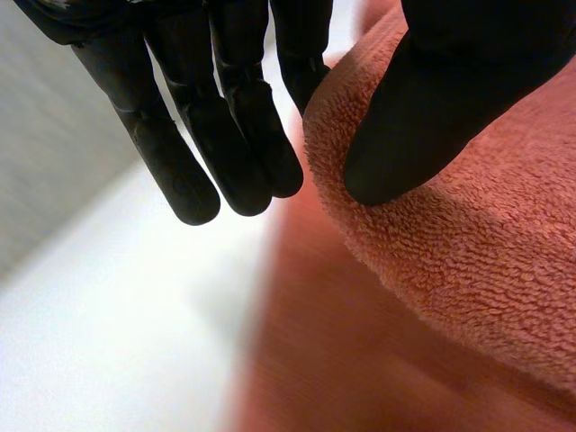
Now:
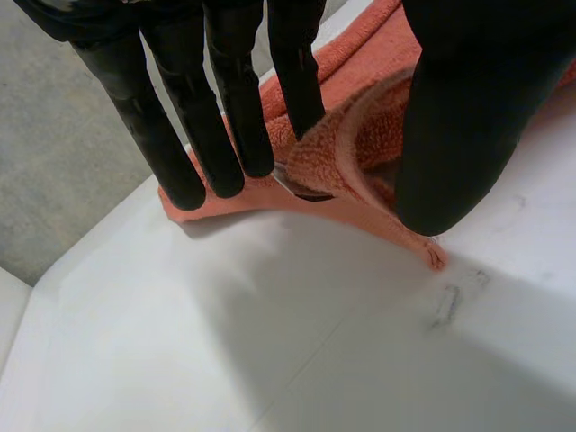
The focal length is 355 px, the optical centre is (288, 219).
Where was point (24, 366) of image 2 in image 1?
out of view
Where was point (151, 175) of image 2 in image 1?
[17, 270]
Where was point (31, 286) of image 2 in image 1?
out of view
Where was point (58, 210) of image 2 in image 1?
out of view
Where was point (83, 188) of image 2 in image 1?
out of view
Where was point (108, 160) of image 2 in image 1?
out of view
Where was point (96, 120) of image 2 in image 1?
out of view
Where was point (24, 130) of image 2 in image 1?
out of view
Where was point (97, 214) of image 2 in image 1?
out of view
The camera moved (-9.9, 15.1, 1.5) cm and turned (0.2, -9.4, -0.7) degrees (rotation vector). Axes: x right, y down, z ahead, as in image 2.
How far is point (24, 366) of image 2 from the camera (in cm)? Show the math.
Same point in image 1: out of view, so can't triangulate
Depth ≈ 32.2 cm
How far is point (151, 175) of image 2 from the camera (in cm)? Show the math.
Same point in image 1: (17, 270)
Lens distortion: small
With the camera's turn undone = (17, 270) rotated by (-0.2, 9.4, 0.7) degrees = (99, 263)
Shift in y = 263 − 175 = 88 px
Pixels from centre = 263 − 219 = 44 px
Depth = (focal length × move down − pixels from centre × move ahead) ÷ shift = (355 × 15.1 − 44 × 1.5) ÷ 88 = (5360.5 − 66) ÷ 88 = 5294.5 ÷ 88 = 60.2 cm
